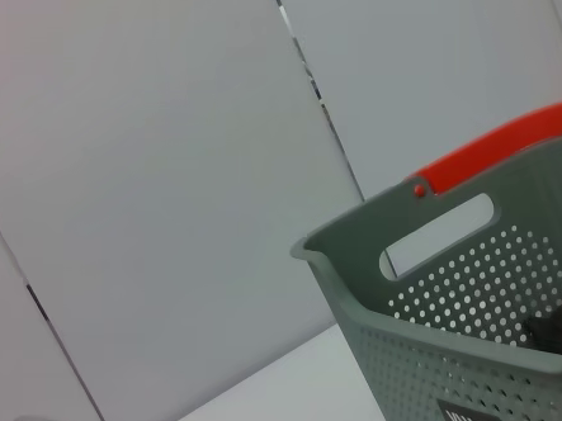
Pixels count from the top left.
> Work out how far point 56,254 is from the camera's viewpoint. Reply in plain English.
The camera is 84.0 centimeters from point 56,254.
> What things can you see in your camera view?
A plastic basket, wall panels, a white surface
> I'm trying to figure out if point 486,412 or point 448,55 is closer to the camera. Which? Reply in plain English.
Point 486,412 is the nearer one.
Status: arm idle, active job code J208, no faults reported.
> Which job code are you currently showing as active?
The active job code is J208.
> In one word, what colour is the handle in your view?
Red
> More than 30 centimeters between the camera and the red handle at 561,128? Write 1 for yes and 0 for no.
1
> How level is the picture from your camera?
Noticeably tilted
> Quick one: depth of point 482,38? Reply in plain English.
Around 67.3 centimeters.
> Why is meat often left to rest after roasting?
So it keeps its juices
